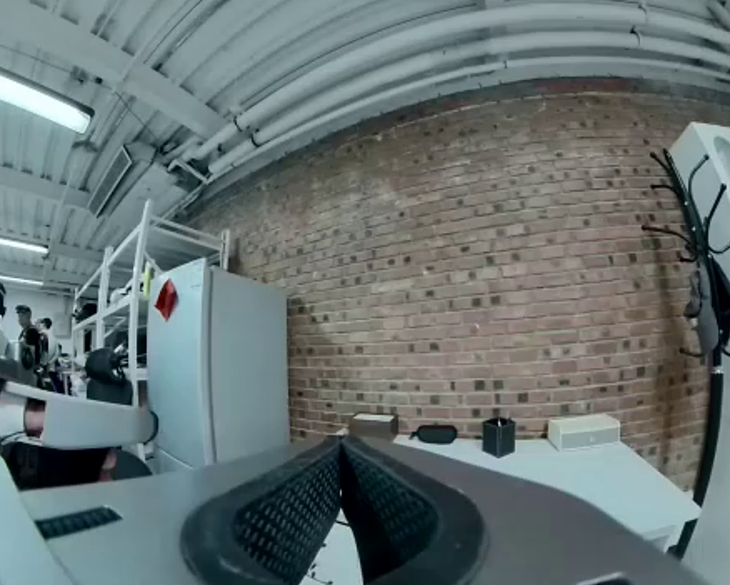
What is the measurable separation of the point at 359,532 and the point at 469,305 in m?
1.09

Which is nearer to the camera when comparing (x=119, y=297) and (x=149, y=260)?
(x=149, y=260)

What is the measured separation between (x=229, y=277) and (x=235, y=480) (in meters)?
1.09

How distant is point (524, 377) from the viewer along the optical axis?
0.93 metres

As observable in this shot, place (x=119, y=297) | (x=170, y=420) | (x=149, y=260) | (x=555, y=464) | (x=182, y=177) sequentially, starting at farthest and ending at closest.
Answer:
(x=182, y=177) > (x=119, y=297) > (x=149, y=260) > (x=170, y=420) > (x=555, y=464)

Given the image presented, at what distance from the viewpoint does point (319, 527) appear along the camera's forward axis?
0.07 m

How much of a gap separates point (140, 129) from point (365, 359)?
8.184 feet

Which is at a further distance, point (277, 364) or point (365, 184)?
point (365, 184)

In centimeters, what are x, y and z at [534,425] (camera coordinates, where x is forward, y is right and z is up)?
(87.2, 71.7, -53.8)

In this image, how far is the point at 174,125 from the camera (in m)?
1.52

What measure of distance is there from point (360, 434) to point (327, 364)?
0.41 m

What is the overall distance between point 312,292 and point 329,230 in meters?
0.36

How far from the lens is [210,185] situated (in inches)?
78.55

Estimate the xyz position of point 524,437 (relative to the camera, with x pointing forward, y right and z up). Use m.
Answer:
(0.875, 0.681, -0.591)

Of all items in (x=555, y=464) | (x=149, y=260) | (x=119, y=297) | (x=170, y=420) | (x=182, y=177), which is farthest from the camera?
(x=182, y=177)

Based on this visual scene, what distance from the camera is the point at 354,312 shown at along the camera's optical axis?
4.163 ft

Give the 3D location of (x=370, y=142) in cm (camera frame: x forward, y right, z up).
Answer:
(142.2, 4.7, 90.9)

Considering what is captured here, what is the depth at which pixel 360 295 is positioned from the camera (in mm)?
1269

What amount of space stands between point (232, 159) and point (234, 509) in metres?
2.05

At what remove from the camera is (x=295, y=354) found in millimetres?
1358

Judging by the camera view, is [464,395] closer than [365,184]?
Yes

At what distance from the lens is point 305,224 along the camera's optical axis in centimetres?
148.7

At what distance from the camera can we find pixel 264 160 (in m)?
1.76
